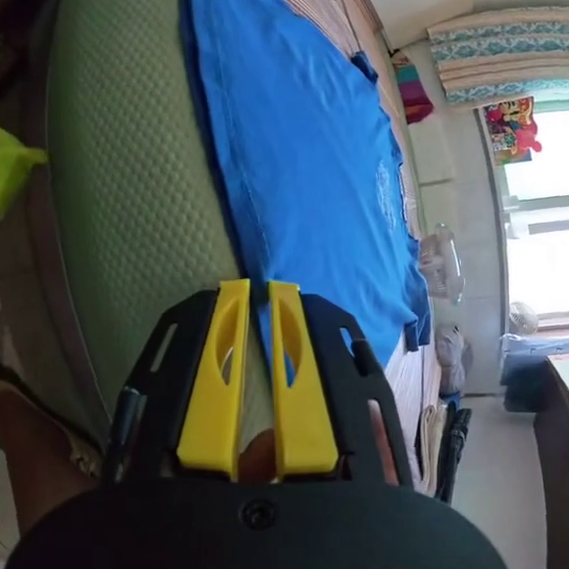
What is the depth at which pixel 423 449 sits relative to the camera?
109.1 cm

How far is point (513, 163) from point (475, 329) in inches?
69.83

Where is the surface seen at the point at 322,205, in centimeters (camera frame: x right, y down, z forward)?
(5.8, -11.9, 43.3)

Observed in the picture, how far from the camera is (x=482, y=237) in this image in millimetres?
2525

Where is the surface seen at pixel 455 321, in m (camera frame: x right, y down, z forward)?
(1.790, 0.381, 2.800)

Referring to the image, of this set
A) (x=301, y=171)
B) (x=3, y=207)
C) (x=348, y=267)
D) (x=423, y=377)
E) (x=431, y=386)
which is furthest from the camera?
(x=431, y=386)

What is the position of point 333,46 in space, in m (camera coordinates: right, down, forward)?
(0.124, -0.553, 0.556)

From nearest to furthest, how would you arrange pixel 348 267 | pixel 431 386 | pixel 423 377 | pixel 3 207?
pixel 3 207 → pixel 348 267 → pixel 423 377 → pixel 431 386

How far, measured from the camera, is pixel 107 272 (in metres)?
0.284

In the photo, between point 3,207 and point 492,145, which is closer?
point 3,207

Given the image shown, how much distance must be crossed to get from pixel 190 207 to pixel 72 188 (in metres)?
0.150

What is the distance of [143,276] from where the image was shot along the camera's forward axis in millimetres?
283

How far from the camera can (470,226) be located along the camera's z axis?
255.2 centimetres

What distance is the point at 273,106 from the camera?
34.8cm

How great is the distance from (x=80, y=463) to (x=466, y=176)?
10.942 ft

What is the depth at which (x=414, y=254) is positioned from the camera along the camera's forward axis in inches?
44.06

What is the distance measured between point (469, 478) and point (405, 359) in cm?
219.4

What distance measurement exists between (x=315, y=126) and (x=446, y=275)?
1.373m

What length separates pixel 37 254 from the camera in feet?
2.240

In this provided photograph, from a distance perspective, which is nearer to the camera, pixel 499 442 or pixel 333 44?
pixel 333 44

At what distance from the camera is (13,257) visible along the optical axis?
2.022ft

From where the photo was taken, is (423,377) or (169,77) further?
(423,377)

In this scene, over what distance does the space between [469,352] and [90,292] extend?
10.933 ft
